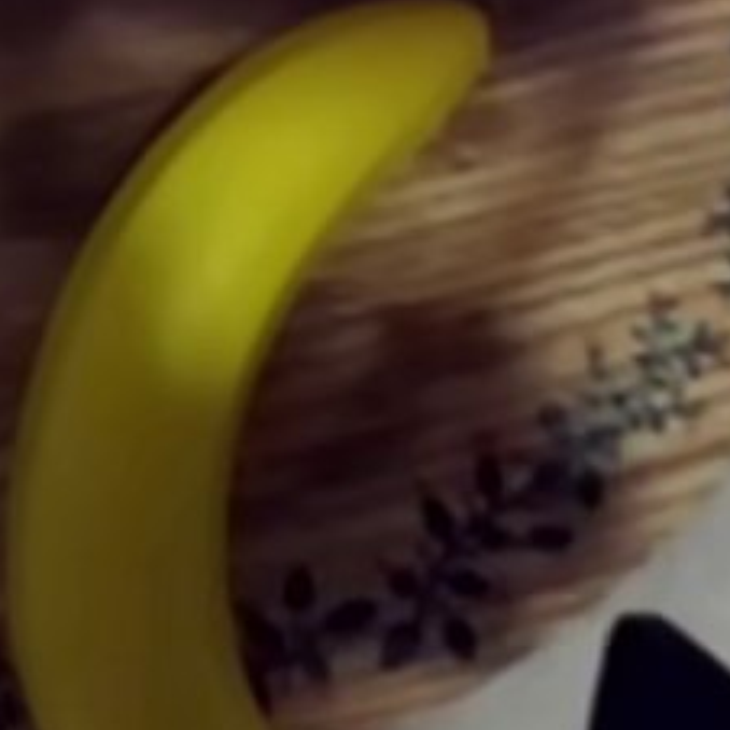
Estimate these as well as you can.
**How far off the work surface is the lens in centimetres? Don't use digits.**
Twenty centimetres

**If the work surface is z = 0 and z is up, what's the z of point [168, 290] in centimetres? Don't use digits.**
Four centimetres

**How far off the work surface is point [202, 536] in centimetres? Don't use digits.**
Four centimetres

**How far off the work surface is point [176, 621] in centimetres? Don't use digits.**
Four centimetres

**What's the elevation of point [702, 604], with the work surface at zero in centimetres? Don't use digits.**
Zero centimetres

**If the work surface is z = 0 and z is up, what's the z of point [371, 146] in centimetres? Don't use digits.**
Three centimetres

